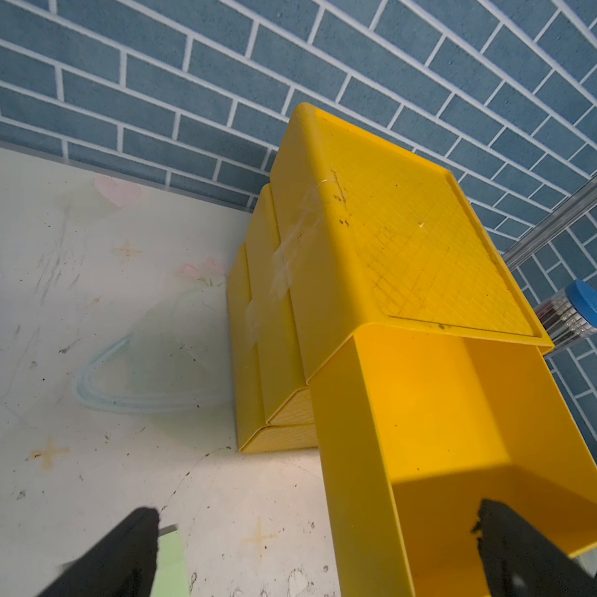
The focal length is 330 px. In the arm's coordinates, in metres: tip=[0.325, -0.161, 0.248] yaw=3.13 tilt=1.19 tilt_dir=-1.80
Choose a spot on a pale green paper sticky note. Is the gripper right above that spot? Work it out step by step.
Pale green paper sticky note: at (171, 568)
Going straight down, the gripper lands at: (171, 570)
Offset right in the image ≈ -0.001 m
Offset up in the image ≈ 0.001 m
Image right, in the arm's axes = (cos(yaw), sin(yaw)) = (cos(3.13), sin(3.13)) = (-1.000, 0.012)
Image up, in the arm's axes = (-sin(yaw), cos(yaw)) = (-0.012, -1.000)
Move = offset right × image right + offset up × image up = -0.001 × (-1.000, 0.012) + 0.001 × (-0.012, -1.000) = (0.001, -0.001) m
Goal = tip + move = (0.325, -0.161) + (0.001, -0.001) = (0.326, -0.162) m
Distance to move = √(0.001² + (-0.001)²) = 0.001 m
Lined up (within 0.02 m)? 0.001 < 0.02, so yes
